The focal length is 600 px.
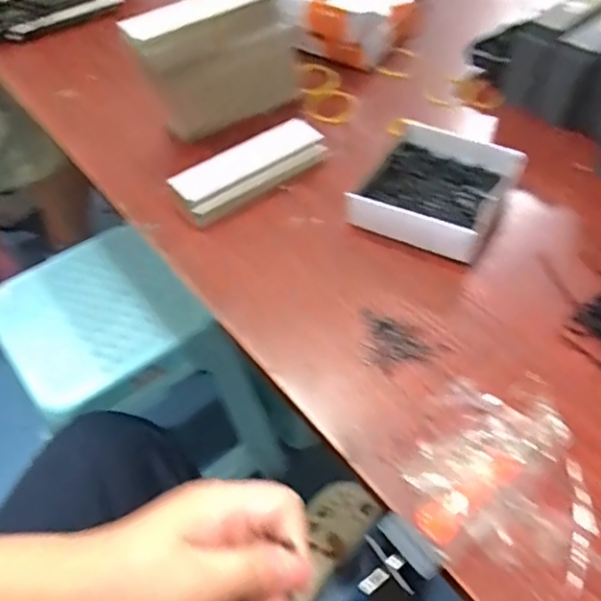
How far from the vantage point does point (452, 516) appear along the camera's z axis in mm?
314

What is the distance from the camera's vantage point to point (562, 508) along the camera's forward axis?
0.317 meters

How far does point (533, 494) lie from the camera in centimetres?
32.3

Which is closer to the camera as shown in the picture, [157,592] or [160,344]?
[157,592]

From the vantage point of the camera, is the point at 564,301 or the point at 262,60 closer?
the point at 564,301

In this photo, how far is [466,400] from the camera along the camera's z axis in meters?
0.363

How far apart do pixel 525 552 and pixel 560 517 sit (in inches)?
1.10

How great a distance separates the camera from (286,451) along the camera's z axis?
1.061 m

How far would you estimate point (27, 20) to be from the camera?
704 millimetres

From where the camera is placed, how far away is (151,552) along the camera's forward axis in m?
0.272

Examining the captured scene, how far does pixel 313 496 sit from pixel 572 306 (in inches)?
29.83

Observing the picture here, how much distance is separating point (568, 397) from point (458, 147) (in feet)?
0.753

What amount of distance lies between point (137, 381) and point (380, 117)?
1.404 ft

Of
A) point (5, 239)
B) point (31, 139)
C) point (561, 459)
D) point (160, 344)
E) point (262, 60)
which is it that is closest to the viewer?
point (561, 459)

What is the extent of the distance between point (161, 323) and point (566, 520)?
1.925 feet

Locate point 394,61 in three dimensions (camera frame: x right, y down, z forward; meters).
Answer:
(0.096, -0.244, 0.616)

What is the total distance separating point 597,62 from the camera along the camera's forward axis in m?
0.482

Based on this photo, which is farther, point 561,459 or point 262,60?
point 262,60

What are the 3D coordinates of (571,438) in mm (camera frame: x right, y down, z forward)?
(155, 79, 344)

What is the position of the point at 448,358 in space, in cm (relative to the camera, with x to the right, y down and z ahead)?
(9.4, 3.7, 38.3)

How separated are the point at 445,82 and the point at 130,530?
19.43 inches

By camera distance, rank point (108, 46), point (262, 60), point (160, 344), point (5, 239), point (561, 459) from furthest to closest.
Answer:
point (5, 239) > point (160, 344) > point (108, 46) > point (262, 60) > point (561, 459)

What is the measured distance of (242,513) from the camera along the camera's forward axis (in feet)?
0.939
